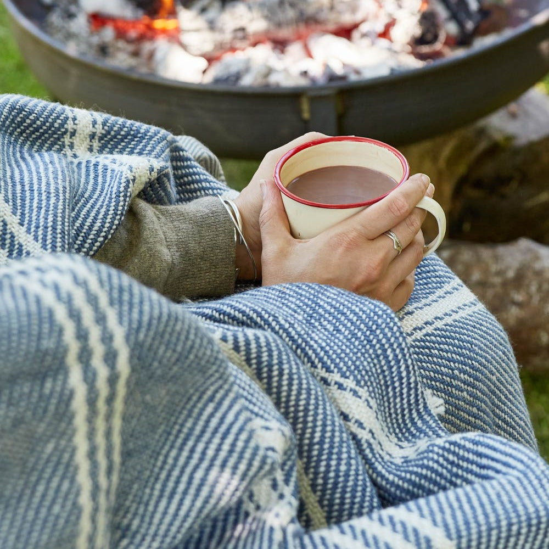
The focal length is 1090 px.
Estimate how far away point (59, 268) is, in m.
0.503
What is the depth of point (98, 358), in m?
0.496
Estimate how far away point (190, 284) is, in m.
0.723
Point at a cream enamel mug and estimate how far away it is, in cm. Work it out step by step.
Location: (343, 155)
Edges: (274, 177), (440, 206)
Apparent size = √((440 − 274)² + (206 − 177)²) = 169 px
True size ≈ 10.6 cm
Distance from the camera = focal length × true size / apparent size = 1090 × 10.6 / 169 = 68.4 cm
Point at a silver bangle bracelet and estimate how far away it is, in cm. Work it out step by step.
Location: (238, 230)
Edges: (226, 199), (256, 280)
Apparent size = √((256 − 226)² + (280 − 199)²) = 86 px
True size ≈ 5.9 cm
Distance from the camera = focal length × true size / apparent size = 1090 × 5.9 / 86 = 74.8 cm
